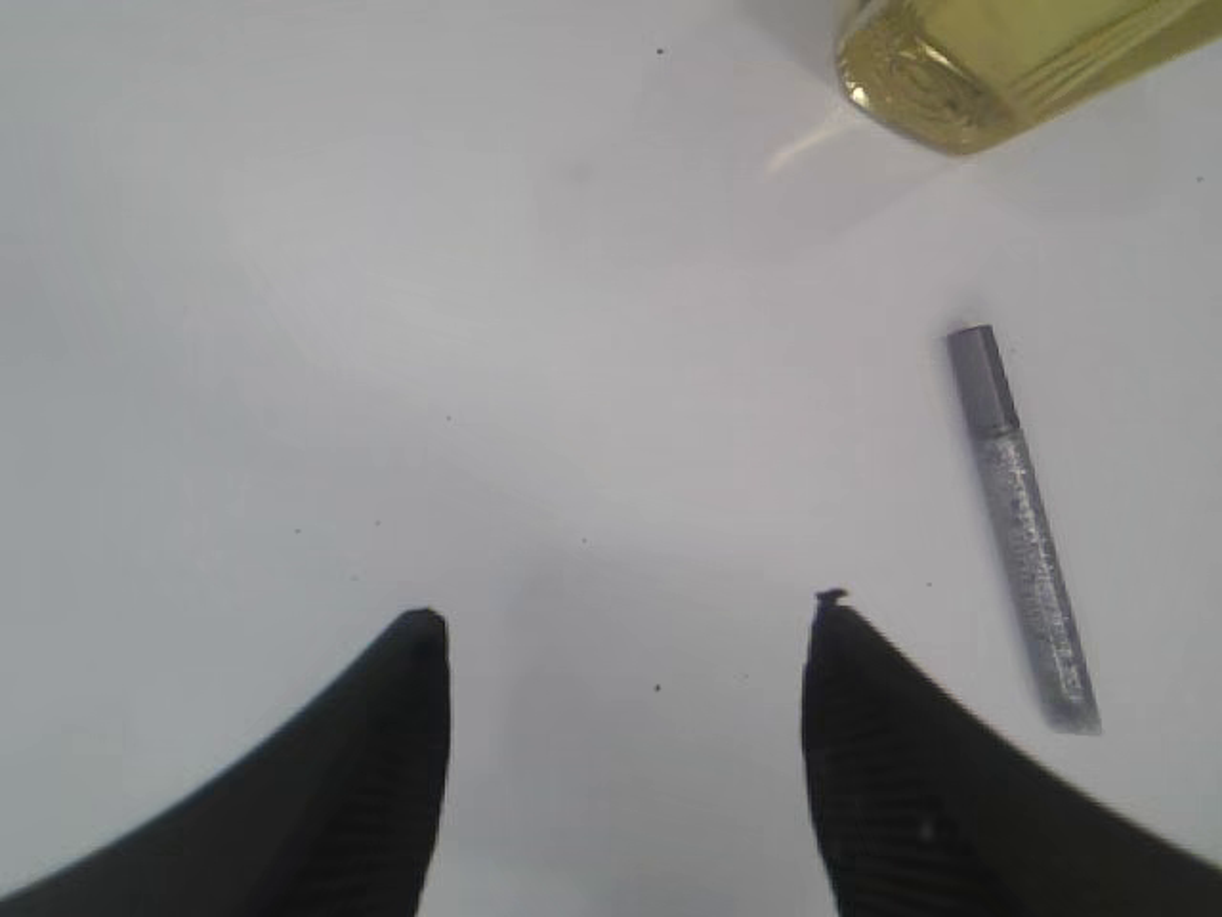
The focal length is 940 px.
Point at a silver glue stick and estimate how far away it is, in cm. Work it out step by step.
Pixel: (1022, 526)
Endpoints: (967, 329), (1076, 733)
Size in the image = sqrt((1076 - 967)**2 + (733 - 329)**2) = 418 px
True size ~ 12.5 cm
Depth = focal length * true size / size in the image = 940 * 12.5 / 418 = 28.1 cm
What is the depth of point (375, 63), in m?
0.259
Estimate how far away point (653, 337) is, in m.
0.271
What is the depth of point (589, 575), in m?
0.268
